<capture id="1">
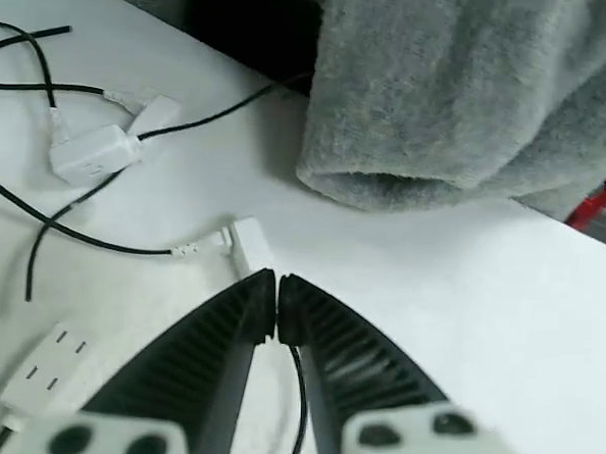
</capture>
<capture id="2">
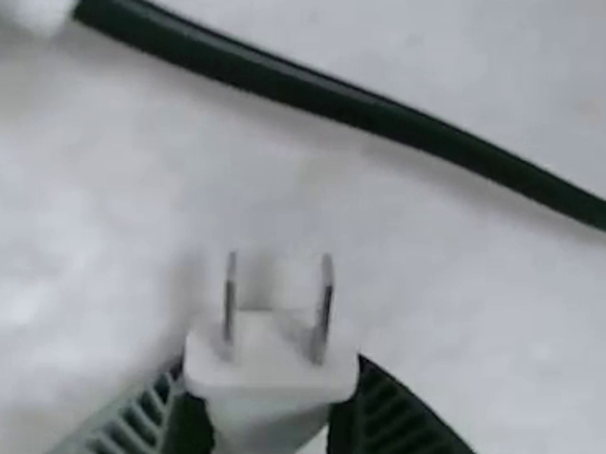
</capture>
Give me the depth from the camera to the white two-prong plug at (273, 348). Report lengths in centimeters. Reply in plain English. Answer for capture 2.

Close to 10.9 cm.

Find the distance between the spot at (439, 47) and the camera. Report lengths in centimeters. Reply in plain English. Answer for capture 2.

Depth: 9.9 cm.

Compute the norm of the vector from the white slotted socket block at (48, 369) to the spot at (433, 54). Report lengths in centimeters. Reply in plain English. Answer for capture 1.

27.5 cm

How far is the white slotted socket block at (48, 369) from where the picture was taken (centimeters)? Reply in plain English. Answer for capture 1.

26.0 cm, roughly.

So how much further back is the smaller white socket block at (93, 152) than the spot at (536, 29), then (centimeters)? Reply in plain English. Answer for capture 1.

It's 9.2 cm deeper.

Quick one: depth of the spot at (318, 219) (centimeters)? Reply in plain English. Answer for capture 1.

The spot at (318, 219) sits about 36.4 cm away.

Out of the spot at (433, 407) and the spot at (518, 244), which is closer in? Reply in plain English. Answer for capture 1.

The nearer one is the spot at (433, 407).

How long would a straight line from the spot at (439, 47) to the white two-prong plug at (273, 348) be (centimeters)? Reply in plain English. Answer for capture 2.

Estimated: 4.8 cm.

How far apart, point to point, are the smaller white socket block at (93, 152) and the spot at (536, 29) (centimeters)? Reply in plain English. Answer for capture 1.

27.8 cm or so.

